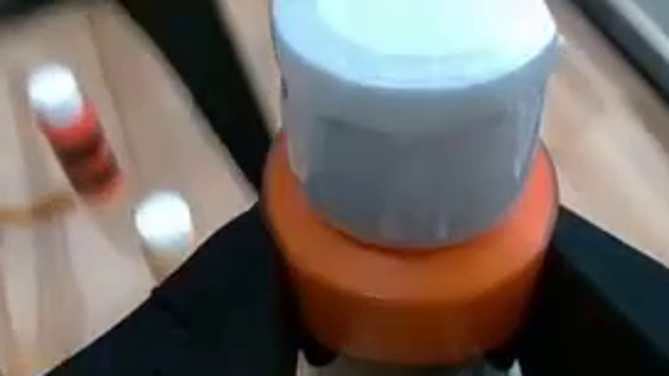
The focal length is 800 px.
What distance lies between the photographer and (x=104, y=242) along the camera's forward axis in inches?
20.47

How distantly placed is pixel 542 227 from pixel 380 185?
2.1 cm

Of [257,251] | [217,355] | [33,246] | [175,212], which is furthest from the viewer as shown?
[33,246]

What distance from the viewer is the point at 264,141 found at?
0.134 m

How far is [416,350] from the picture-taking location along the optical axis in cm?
8.4

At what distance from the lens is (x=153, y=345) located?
2.65 inches

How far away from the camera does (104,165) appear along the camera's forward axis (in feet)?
1.708

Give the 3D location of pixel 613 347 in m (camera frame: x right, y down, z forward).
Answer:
(0.026, 0.015, 0.076)

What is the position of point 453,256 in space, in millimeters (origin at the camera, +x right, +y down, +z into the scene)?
(12, 7, 79)

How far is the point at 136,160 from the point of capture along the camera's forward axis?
554 mm

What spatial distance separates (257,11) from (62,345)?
0.289 meters

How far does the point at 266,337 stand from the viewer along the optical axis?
0.077 metres

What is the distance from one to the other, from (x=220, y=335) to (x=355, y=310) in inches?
0.66

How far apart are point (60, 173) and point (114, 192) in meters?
0.043

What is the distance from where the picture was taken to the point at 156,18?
124 mm

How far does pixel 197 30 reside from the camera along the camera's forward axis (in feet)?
0.413

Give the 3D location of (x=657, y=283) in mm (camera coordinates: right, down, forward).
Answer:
(32, 9, 79)

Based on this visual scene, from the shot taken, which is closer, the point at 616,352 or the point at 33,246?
the point at 616,352

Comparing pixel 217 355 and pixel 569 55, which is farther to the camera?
pixel 569 55

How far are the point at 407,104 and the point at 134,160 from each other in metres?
0.509

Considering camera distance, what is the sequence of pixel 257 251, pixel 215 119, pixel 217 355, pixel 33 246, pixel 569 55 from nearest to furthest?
pixel 217 355 < pixel 257 251 < pixel 215 119 < pixel 33 246 < pixel 569 55

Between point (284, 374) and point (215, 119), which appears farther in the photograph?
point (215, 119)

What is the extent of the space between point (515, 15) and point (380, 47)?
1.3cm
